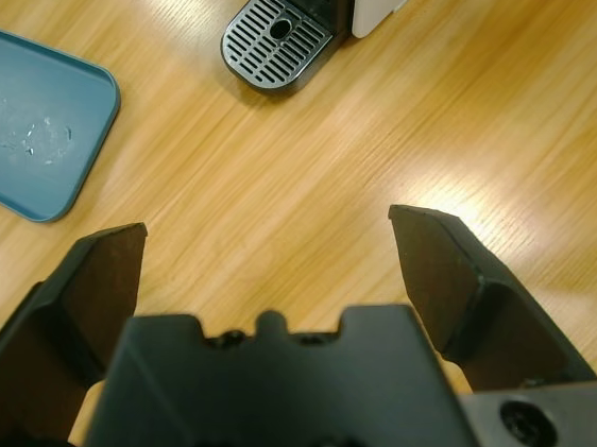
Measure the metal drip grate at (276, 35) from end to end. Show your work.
True size ≈ 7.5 cm
Edge pixels: (243, 77), (298, 9)
Apparent size = √((298 - 243)² + (77 - 9)²) = 87 px
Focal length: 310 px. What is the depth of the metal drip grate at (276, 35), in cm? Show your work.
Distance from the camera = focal length × true size / apparent size = 310 × 7.5 / 87 = 26.7 cm
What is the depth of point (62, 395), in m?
0.08
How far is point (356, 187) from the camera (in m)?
0.28
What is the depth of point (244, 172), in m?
0.29
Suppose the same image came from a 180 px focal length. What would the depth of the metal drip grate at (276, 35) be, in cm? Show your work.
Distance from the camera = focal length × true size / apparent size = 180 × 7.5 / 87 = 15.5 cm
